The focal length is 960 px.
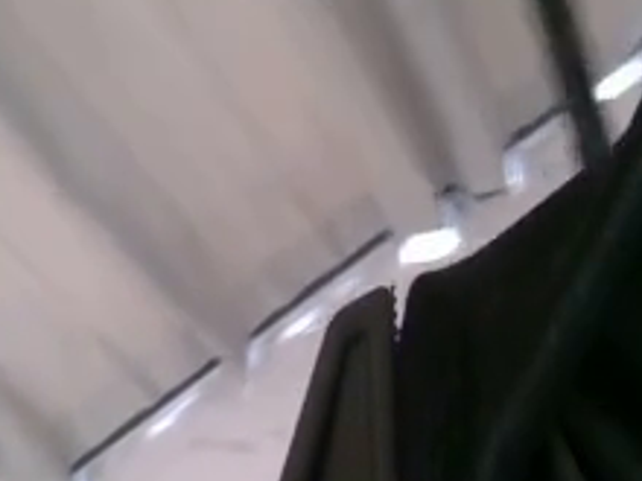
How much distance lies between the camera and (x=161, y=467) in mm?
1594

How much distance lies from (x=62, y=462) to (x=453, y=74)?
36.55 inches

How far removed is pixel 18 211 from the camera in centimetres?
142.1

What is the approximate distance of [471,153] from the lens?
162.5 centimetres

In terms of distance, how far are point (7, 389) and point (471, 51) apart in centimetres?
93.5

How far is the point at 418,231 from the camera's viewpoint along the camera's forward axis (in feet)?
5.533

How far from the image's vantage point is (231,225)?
1608 mm

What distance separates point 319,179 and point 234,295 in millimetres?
247

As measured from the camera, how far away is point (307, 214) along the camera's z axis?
1.656 meters

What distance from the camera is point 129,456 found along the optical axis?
5.383 feet

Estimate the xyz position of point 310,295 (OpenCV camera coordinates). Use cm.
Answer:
(-1.6, 10.2, 169.8)

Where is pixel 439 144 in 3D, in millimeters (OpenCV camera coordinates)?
(200, -158, 1622)

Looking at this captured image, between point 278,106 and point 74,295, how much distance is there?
1.464ft

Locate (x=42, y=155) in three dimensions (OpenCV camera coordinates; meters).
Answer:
(-0.396, -0.118, 1.380)

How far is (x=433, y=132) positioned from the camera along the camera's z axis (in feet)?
5.277

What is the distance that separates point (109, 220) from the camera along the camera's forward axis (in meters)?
1.464
